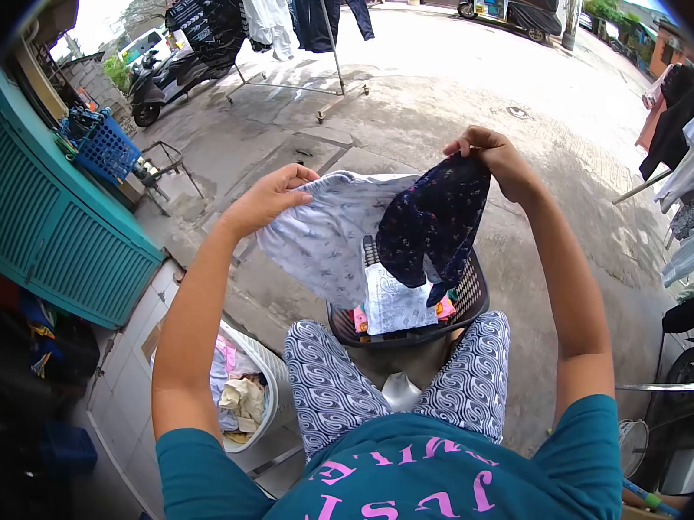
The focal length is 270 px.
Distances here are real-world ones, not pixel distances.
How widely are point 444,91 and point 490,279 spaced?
176.5cm

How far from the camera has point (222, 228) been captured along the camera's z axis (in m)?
0.28

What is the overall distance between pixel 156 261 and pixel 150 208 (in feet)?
1.71

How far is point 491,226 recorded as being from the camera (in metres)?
1.19

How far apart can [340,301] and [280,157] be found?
4.647ft

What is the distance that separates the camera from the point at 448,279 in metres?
0.54

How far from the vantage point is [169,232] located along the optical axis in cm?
135.1

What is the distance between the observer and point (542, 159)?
138.5 cm

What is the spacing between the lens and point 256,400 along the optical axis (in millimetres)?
628

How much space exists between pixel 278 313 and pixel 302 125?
1.43 metres

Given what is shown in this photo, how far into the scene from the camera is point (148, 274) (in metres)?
1.28

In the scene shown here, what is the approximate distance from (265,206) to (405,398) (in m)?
0.50

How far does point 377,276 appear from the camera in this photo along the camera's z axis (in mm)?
858

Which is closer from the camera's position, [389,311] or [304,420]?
[304,420]

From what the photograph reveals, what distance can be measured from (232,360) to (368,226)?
55.5cm

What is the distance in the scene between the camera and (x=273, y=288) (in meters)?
1.21

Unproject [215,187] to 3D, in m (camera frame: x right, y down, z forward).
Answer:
(-0.878, -0.493, 1.583)

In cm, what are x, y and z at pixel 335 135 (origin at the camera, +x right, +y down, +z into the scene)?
(-8.0, -83.1, 165.1)

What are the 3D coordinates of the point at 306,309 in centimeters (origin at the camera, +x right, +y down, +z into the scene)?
(-17.6, 21.6, 113.8)
